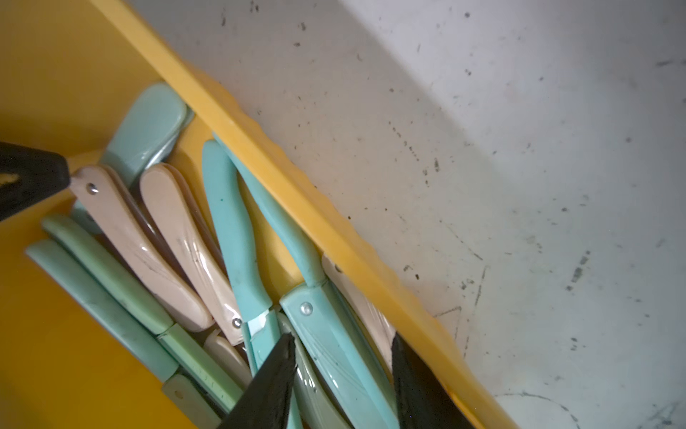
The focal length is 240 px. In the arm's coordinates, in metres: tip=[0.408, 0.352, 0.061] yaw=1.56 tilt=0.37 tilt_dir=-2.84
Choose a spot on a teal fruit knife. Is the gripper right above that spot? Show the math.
Teal fruit knife: pixel (315, 315)
Where the gripper would land: (347, 312)
Offset right in the image ≈ -0.017 m
Offset up in the image ≈ -0.002 m
Image right, in the arm's axes = (cos(yaw), sin(yaw)) = (cos(1.56), sin(1.56)) = (0.011, 1.000)
Image up, in the arm's axes = (-sin(yaw), cos(yaw)) = (-1.000, 0.011)
Move = offset right × image right + offset up × image up = -0.017 × (0.011, 1.000) + (-0.002) × (-1.000, 0.011) = (0.002, -0.017) m
New position = tip + move = (0.408, 0.352) + (0.002, -0.017) = (0.410, 0.335) m
Length of the move = √(0.002² + (-0.017)²) = 0.017 m
Lined up (within 0.02 m)? 0.017 < 0.02, so yes
